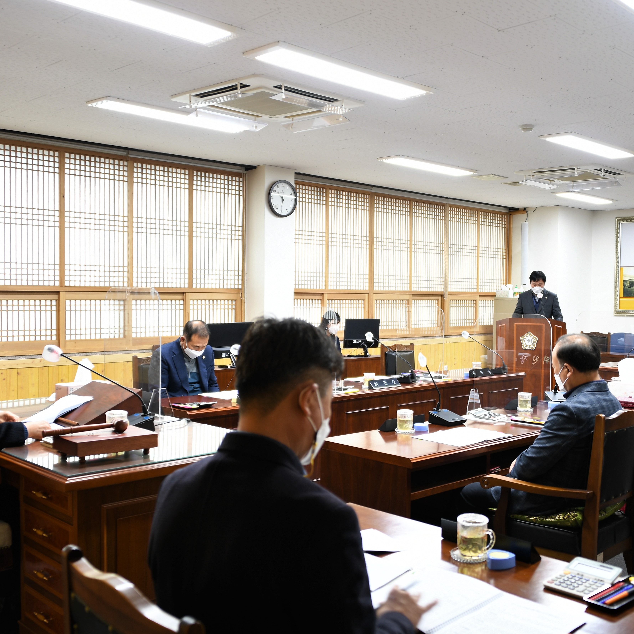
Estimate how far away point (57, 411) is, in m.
3.329
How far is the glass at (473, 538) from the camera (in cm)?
209.6
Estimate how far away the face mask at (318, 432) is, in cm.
144.0
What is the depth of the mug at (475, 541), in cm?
209.6
